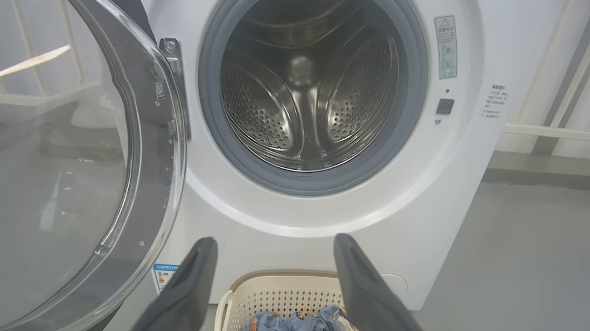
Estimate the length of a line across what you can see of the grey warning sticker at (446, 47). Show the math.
Physical size ≈ 7.9 cm
Edge pixels: (444, 16), (449, 78)
Apparent size = √((449 - 444)² + (78 - 16)²) = 62 px
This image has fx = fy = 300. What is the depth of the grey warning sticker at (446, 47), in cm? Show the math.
Depth = focal length × physical size / apparent size = 300 × 7.9 / 62 = 38.2 cm
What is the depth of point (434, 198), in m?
0.49
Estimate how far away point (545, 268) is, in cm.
80.2
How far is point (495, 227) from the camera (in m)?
0.97
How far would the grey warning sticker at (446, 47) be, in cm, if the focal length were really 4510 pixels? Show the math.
Depth = focal length × physical size / apparent size = 4510 × 7.9 / 62 = 574.7 cm
